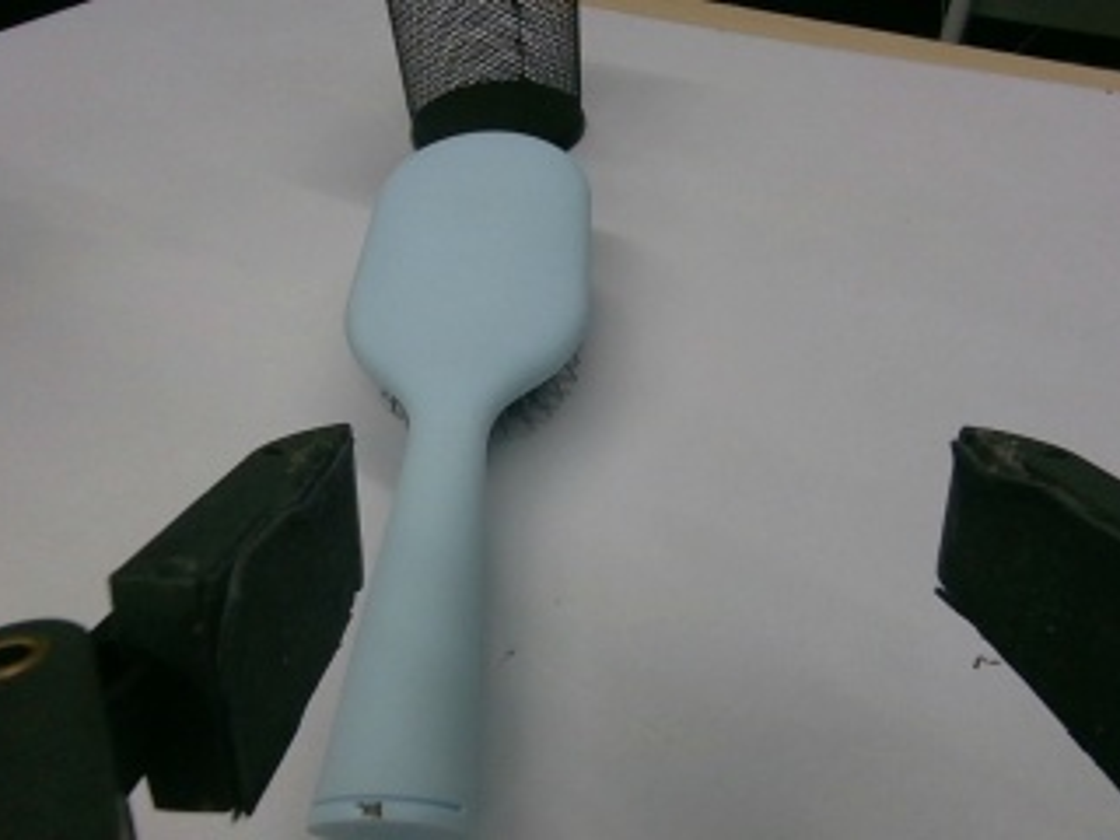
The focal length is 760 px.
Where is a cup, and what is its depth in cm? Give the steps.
Pixel: (481, 57)
Endpoints: (404, 75), (579, 75)
Span in pixels = 579 - 404 = 175 px
True span ~ 7.4 cm
Depth = focal length * true span / span in pixels = 760 * 7.4 / 175 = 32.1 cm
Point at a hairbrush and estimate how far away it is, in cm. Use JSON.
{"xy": [456, 351], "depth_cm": 20.0}
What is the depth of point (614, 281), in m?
0.28
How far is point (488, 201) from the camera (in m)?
0.24
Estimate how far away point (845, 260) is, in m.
0.28
